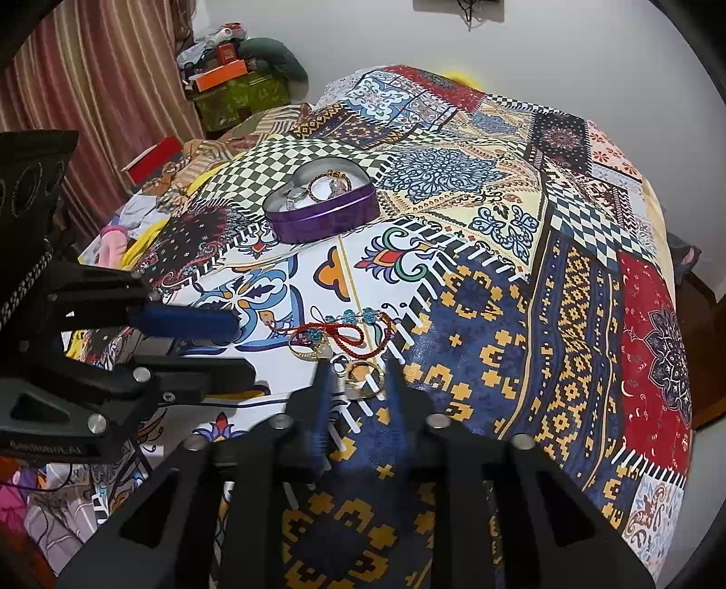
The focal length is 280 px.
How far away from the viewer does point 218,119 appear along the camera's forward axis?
1290mm

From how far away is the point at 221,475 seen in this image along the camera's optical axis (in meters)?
0.06

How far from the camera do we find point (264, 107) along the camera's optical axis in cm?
130.7

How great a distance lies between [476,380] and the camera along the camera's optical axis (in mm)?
114

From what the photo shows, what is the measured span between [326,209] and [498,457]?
20.1cm

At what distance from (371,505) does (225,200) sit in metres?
0.33

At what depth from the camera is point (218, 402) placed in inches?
4.45

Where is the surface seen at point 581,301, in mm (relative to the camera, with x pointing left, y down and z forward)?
(-166, 2, 154)

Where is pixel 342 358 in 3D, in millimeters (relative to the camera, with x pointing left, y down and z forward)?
(5, 28, 132)

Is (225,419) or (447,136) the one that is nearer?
(225,419)

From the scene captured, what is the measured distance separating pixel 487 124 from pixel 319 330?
608 mm

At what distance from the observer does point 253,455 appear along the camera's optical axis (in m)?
0.06

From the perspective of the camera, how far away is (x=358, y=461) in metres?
0.09

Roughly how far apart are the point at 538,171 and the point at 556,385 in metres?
0.31

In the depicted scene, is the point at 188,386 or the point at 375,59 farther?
the point at 375,59

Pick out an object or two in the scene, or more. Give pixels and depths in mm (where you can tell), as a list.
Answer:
- bedspread (567,281): 166 mm
- purple heart-shaped tin (320,206): 211 mm
- red cord bracelet (351,335)

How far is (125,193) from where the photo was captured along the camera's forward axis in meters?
1.16

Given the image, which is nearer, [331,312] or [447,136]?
[331,312]
